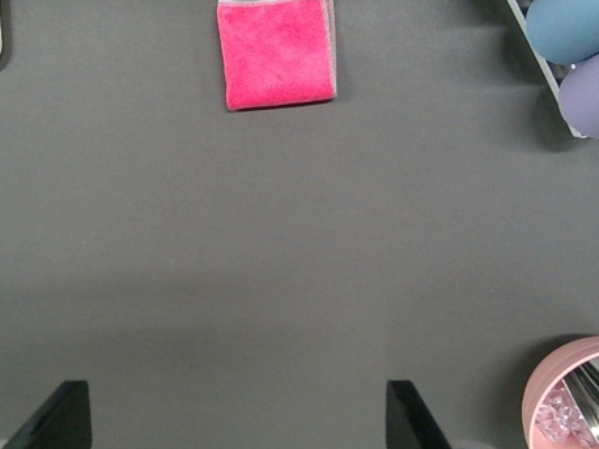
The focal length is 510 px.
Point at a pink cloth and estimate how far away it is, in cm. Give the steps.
Pixel: (279, 47)
Edges: (221, 53), (336, 41)
Apparent size = √((336 - 221)² + (53 - 41)²) = 116 px
Actual size ≈ 12.4 cm
Depth = focal length · actual size / apparent size = 510 · 12.4 / 116 = 54.5 cm
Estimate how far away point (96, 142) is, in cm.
59.9
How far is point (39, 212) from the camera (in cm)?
62.3
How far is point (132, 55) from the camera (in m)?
0.575
